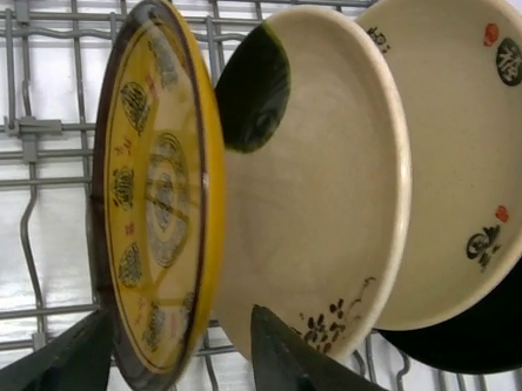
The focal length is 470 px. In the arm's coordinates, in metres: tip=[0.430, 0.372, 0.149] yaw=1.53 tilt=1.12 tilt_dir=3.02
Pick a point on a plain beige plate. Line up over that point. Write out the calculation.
Plain beige plate: pixel (477, 150)
Spot straight below the gripper: (181, 319)
Error right in the image ≈ 0.114 m
Error up in the image ≈ 0.065 m
Image right, in the arm's axes = (cos(yaw), sin(yaw)) = (cos(1.53), sin(1.53)) = (0.041, 0.999)
Image up, in the arm's axes = (-sin(yaw), cos(yaw)) = (-0.999, 0.041)
Move = error right × image right + error up × image up = 0.114 × (0.041, 0.999) + 0.065 × (-0.999, 0.041) = (-0.060, 0.117) m
Target = tip + move = (0.430, 0.372) + (-0.060, 0.117) = (0.370, 0.489) m
Length of the move = √((-0.060)² + 0.117²) = 0.131 m
Lined up before the move (within 0.02 m)? 0.131 ≥ 0.02, so no
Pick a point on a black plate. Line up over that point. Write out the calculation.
Black plate: pixel (489, 345)
Spot straight below the gripper: (181, 319)
Error right in the image ≈ 0.134 m
Error up in the image ≈ -0.008 m
Image right, in the arm's axes = (cos(yaw), sin(yaw)) = (cos(1.53), sin(1.53)) = (0.041, 0.999)
Image up, in the arm's axes = (-sin(yaw), cos(yaw)) = (-0.999, 0.041)
Move = error right × image right + error up × image up = 0.134 × (0.041, 0.999) + (-0.008) × (-0.999, 0.041) = (0.013, 0.134) m
Target = tip + move = (0.430, 0.372) + (0.013, 0.134) = (0.443, 0.506) m
Length of the move = √(0.013² + 0.134²) = 0.135 m
Lined up before the move (within 0.02 m)? 0.135 ≥ 0.02, so no
